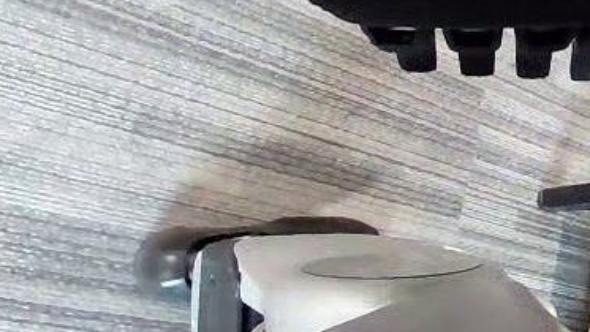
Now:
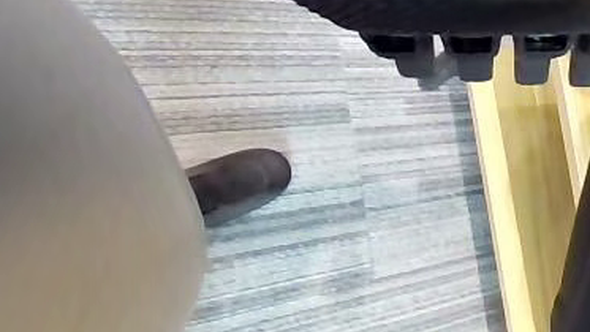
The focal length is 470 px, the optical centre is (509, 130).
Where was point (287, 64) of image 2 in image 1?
[424, 135]
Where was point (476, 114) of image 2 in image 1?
out of view
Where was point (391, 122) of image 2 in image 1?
[499, 233]
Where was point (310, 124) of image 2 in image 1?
[422, 208]
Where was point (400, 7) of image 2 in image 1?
on the gripper
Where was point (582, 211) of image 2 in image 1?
on the gripper
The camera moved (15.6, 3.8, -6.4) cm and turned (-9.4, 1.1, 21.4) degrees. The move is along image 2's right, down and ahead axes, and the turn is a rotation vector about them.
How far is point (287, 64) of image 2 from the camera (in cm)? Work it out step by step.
Match in image 1: (424, 135)
Lens distortion: small
Without the rotation = (424, 135) rotated by (9.4, -1.1, -21.4) degrees = (408, 92)
Disparity in x = 408 - 287 = 121 px
Pixels from centre = 408 - 509 = -101 px
Depth = (focal length * move right - pixels from centre * move ahead) / disparity = (470 * 15.6 - (-101) * (-6.4)) / 121 = (7332 - 646.4) / 121 = 6685.6 / 121 = 55.3 cm
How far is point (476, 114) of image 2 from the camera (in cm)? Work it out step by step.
Match in image 1: out of view, so can't triangulate
Depth: about 55.1 cm
